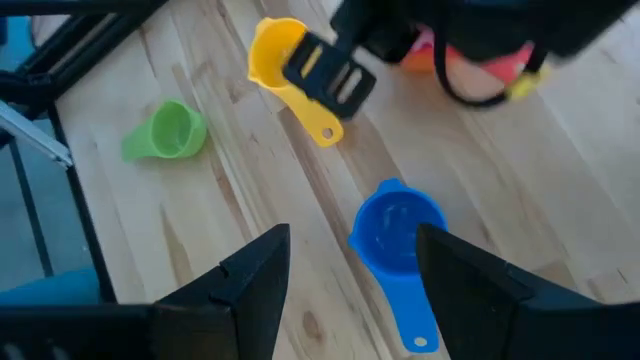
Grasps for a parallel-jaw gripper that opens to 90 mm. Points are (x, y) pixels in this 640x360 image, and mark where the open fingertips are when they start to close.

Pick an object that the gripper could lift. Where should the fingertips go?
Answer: [[177, 167], [183, 97]]

